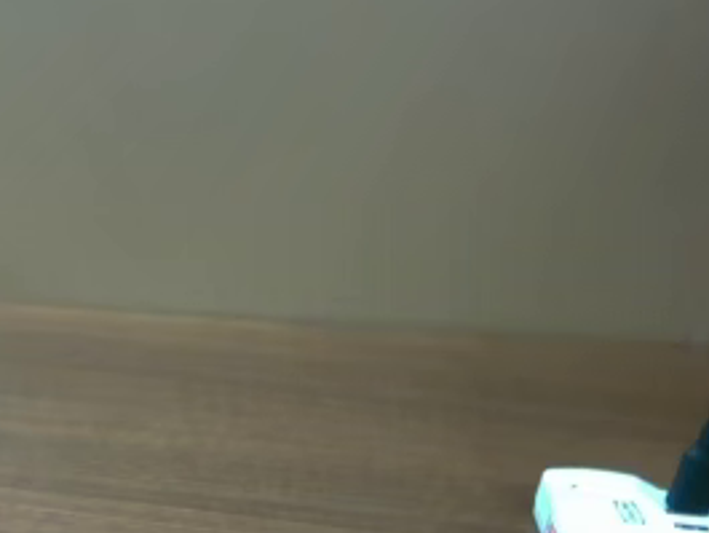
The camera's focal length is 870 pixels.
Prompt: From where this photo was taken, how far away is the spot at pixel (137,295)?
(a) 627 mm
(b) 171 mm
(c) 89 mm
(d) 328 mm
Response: (a) 627 mm

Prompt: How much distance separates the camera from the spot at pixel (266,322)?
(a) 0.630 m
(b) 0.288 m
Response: (a) 0.630 m

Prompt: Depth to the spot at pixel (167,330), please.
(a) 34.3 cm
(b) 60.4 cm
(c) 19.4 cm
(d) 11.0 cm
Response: (b) 60.4 cm

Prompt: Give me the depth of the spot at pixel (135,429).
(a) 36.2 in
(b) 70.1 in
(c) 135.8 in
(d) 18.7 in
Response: (d) 18.7 in

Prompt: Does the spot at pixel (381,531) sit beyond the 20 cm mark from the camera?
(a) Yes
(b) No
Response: (a) Yes

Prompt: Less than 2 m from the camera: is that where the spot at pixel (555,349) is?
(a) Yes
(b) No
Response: (a) Yes

